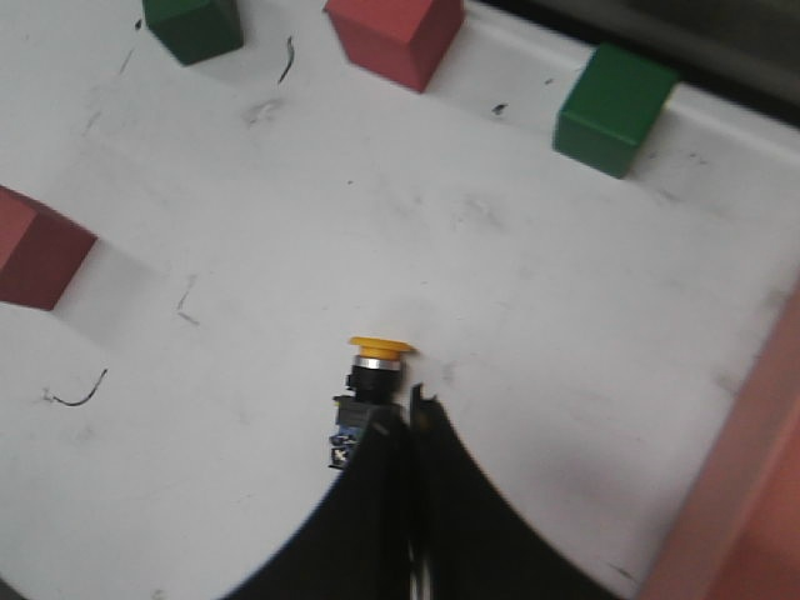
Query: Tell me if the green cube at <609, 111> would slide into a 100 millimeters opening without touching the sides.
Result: Yes
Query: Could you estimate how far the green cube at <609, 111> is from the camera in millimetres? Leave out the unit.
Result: 341
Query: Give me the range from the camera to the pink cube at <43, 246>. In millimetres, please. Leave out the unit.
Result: 393
